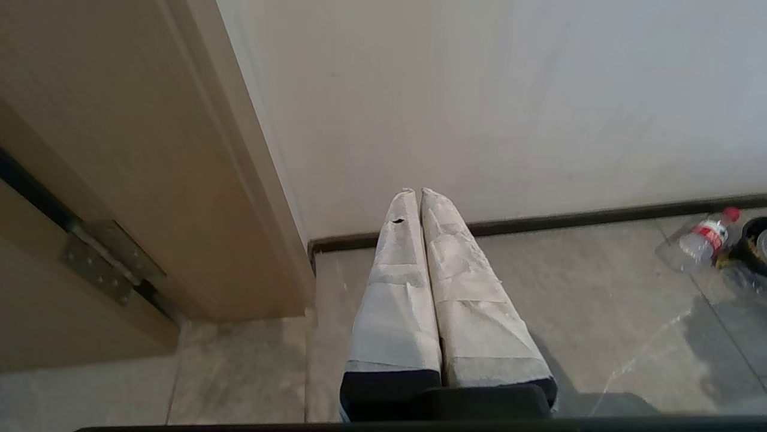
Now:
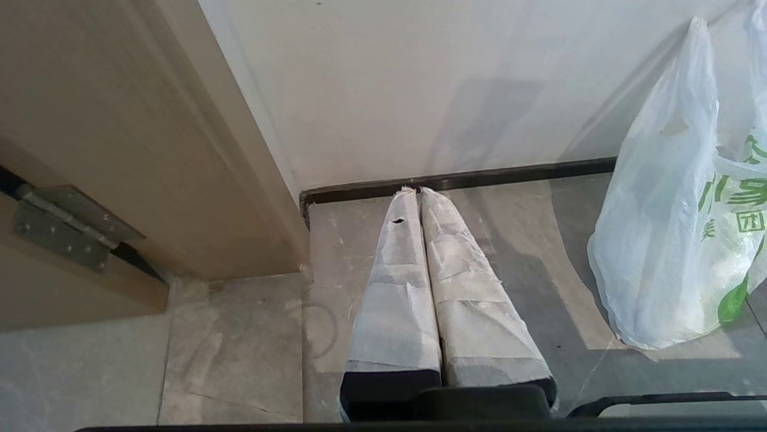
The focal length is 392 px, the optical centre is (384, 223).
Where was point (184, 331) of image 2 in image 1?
[191, 372]
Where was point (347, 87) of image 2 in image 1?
[354, 144]
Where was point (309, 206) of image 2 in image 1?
[316, 255]
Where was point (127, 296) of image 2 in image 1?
[143, 331]
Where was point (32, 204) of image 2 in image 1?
[77, 237]
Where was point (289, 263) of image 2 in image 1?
[296, 304]
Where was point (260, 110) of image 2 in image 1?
[278, 162]
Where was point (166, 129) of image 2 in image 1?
[204, 168]
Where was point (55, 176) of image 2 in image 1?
[102, 210]
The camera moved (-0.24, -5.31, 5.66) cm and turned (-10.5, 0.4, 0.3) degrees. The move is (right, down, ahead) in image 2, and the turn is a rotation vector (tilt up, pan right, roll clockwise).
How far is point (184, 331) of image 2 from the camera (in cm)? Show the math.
Same point in image 1: (191, 372)
Lens distortion: small
With the camera's turn undone = (191, 372) rotated by (10.5, -0.4, -0.3) degrees = (198, 296)
Shift in y = 296 - 331 = -35 px
Pixels from centre = 296 - 223 = 73 px
Depth = (focal length * move down - pixels from centre * move ahead) / shift = (392 * (-5.31) - 73 * 5.66) / (-35) = (-2081.52 - 413.18) / (-35) = -2494.7 / (-35) = 71.3 cm
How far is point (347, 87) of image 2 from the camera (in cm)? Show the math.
Same point in image 1: (354, 144)
Lens distortion: small
With the camera's turn undone = (354, 144) rotated by (10.5, -0.4, -0.3) degrees = (349, 66)
Shift in y = 66 - 87 = -21 px
Pixels from centre = 66 - 223 = -157 px
Depth = (focal length * move down - pixels from centre * move ahead) / shift = (392 * (-5.31) - (-157) * 5.66) / (-21) = (-2081.52 - (-888.62)) / (-21) = -1192.9 / (-21) = 56.8 cm
